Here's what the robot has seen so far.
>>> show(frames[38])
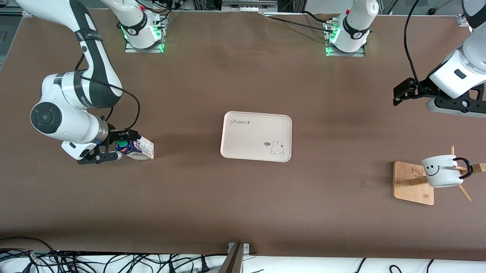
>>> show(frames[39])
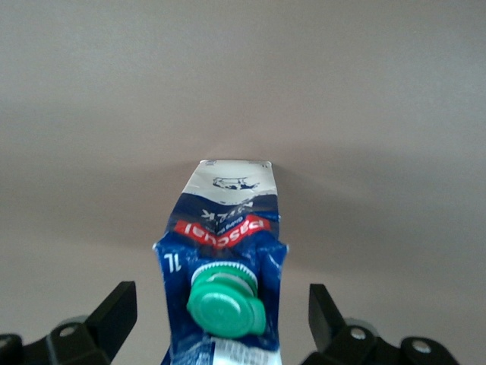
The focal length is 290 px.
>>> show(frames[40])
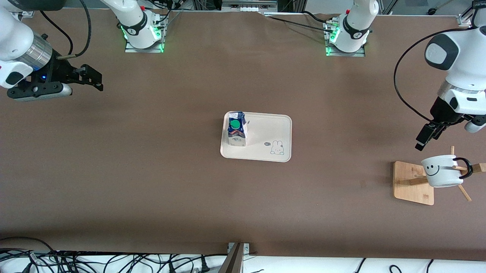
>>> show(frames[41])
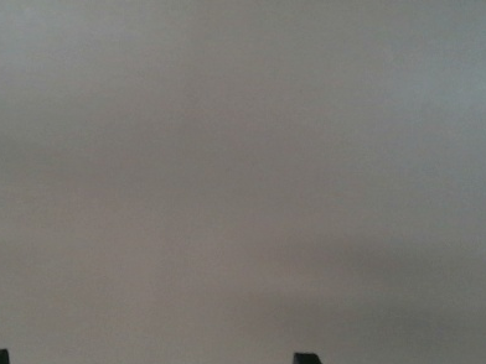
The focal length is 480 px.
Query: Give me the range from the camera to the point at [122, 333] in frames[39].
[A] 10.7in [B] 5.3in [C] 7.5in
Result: B
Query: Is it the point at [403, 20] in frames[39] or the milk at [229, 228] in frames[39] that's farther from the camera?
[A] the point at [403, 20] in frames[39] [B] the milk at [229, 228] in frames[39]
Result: A
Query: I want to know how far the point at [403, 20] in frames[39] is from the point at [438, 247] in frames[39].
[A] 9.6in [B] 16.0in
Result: A
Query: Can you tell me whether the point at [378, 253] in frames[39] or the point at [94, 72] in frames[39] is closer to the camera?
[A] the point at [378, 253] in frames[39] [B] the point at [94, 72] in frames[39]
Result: B
